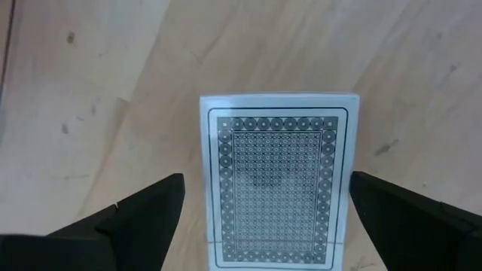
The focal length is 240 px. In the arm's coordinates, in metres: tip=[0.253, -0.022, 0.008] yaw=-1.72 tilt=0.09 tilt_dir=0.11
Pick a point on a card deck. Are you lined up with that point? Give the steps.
Card deck: pixel (280, 179)
Spot straight below the gripper: (265, 179)
Gap right in the image ≈ 0.007 m
Gap up in the image ≈ 0.000 m
Image right, in the arm's axes = (cos(yaw), sin(yaw)) = (cos(-1.72), sin(-1.72)) = (-0.149, -0.989)
Image up, in the arm's axes = (-sin(yaw), cos(yaw)) = (0.989, -0.149)
Move = gap right × image right + gap up × image up = 0.007 × (-0.149, -0.989) + 0.000 × (0.989, -0.149) = (-0.001, -0.007) m
New position = tip + move = (0.253, -0.022) + (-0.001, -0.007) = (0.252, -0.029) m
Length of the move = √((-0.001)² + (-0.007)²) = 0.007 m
Lined up (within 0.02 m)? 0.007 < 0.02, so yes
